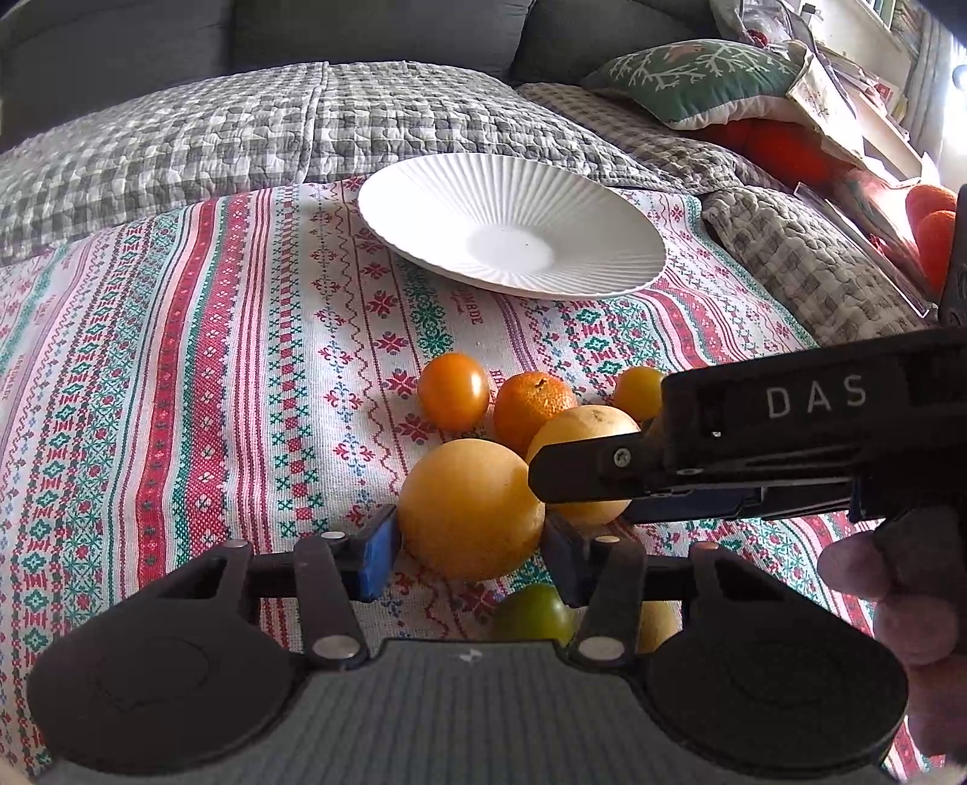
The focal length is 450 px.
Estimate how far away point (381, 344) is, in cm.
23.9
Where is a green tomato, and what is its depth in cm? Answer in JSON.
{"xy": [532, 614], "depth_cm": 13.8}
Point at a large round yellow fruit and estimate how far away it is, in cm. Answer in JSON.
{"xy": [468, 513], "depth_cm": 12.8}
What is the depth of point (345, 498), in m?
0.170
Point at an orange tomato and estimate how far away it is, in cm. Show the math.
Position in the image: (454, 385)
Edge pixels: (427, 364), (481, 418)
Span in the image = √((481 - 427)² + (418 - 364)²) = 76 px
True span ≈ 3.4 cm
Distance = focal length × true span / span in the image = 450 × 3.4 / 76 = 20.1 cm
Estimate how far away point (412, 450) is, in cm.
19.9
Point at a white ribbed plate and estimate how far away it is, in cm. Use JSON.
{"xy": [505, 224], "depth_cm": 33.2}
